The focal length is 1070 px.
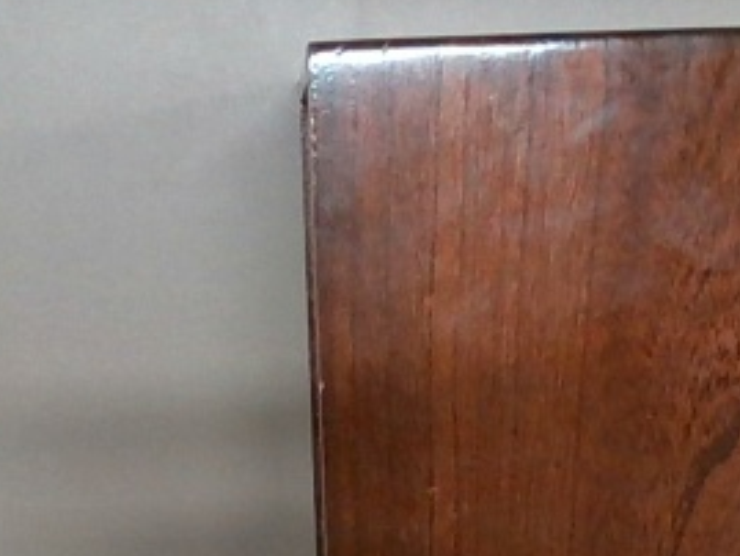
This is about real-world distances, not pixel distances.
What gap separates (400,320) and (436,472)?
0.054 m

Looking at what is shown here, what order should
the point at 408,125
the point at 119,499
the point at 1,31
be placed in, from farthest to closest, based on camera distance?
the point at 119,499
the point at 1,31
the point at 408,125

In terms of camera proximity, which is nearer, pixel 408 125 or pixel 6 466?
pixel 408 125

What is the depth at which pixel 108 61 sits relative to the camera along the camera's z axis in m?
0.544

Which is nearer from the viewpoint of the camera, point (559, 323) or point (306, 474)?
point (559, 323)

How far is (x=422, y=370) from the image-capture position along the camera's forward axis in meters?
0.361

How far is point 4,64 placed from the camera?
0.539m

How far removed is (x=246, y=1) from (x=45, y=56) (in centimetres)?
10.7

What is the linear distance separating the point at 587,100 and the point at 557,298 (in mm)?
65

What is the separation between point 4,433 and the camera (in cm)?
56.2

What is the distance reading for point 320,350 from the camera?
0.358m

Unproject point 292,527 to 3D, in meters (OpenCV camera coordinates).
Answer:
(-0.043, 0.138, 0.582)

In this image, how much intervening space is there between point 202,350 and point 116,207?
0.289 feet

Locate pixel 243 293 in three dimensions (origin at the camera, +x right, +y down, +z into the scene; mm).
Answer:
(-68, 8, 564)

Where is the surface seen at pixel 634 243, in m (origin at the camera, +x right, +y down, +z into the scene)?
(0.086, -0.011, 0.362)

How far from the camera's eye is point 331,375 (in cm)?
35.9

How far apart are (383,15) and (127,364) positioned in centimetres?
22.6

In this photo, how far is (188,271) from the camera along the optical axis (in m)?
0.560

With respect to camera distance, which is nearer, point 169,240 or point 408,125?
point 408,125

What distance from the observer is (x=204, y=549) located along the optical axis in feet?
1.901

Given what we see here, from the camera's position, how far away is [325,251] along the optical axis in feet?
1.163

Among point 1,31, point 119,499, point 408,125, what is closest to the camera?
point 408,125

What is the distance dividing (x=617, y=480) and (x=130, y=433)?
29.2cm
